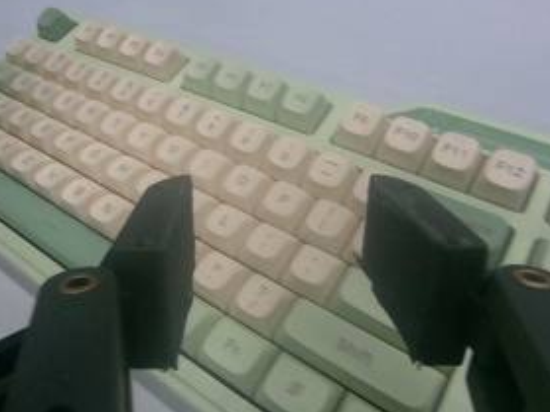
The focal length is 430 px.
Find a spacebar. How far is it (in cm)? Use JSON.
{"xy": [66, 239], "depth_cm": 17.1}
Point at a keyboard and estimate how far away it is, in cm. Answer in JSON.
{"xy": [97, 111], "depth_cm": 21.1}
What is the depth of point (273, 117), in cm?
19.2
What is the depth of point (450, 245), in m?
0.074
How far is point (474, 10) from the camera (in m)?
0.267
